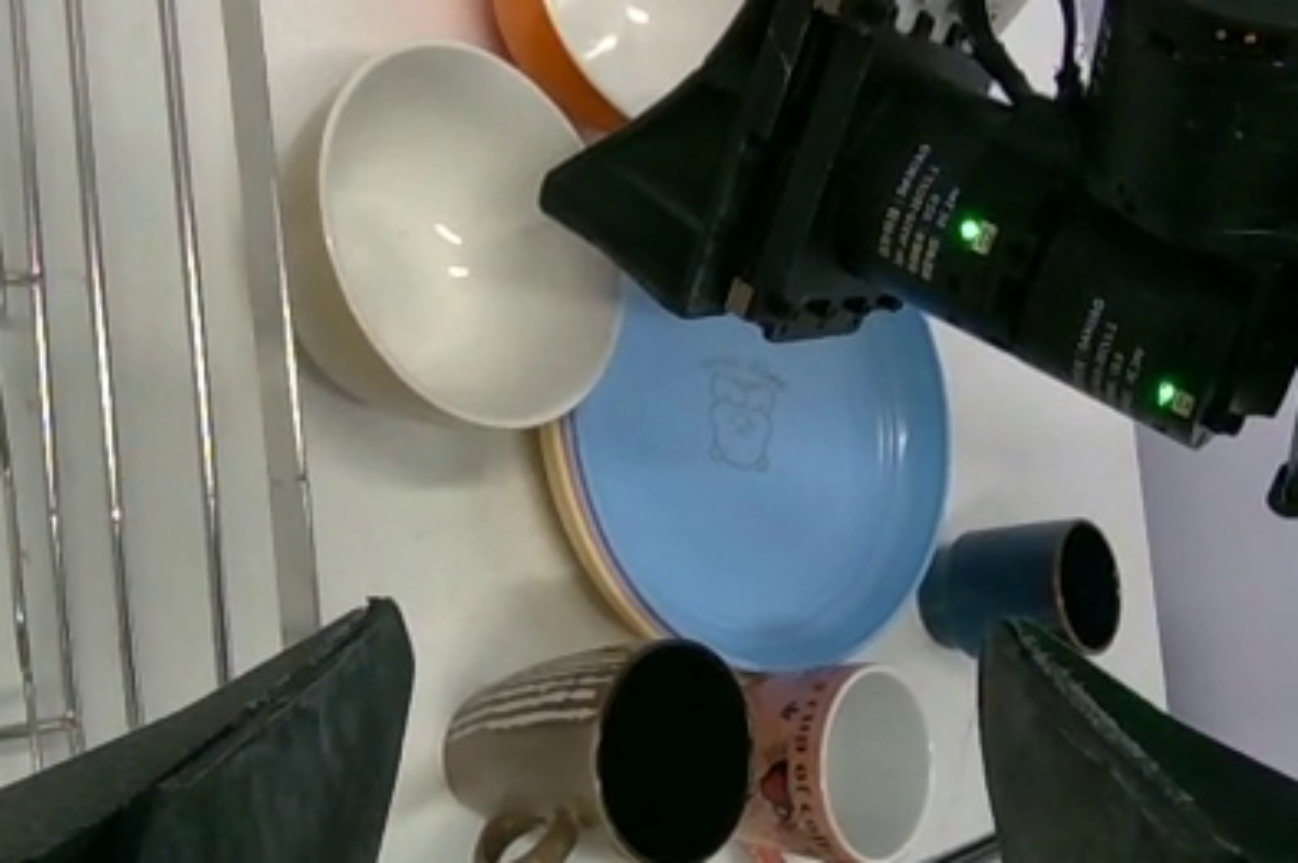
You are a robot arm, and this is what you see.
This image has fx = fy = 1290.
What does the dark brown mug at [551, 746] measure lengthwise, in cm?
Roughly 9.6 cm.
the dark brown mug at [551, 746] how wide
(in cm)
Roughly 5.7 cm.
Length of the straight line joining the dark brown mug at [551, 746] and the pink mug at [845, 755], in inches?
Roughly 5.6 in.
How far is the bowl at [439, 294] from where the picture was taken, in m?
Roughly 0.438 m.
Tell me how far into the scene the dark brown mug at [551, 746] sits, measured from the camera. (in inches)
Roughly 14.4 in.
